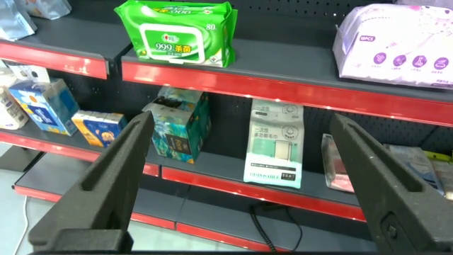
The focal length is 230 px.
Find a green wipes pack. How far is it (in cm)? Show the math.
Pixel: (177, 32)
Endpoints: (127, 32), (233, 35)
Size in the image = √((233 − 127)² + (35 − 32)²) = 106 px
Real size ≈ 19.1 cm
Distance from the camera = focal length × real size / size in the image = 230 × 19.1 / 106 = 41.4 cm
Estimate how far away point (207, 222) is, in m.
0.95
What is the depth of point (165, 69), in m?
0.45
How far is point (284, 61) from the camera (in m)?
0.46
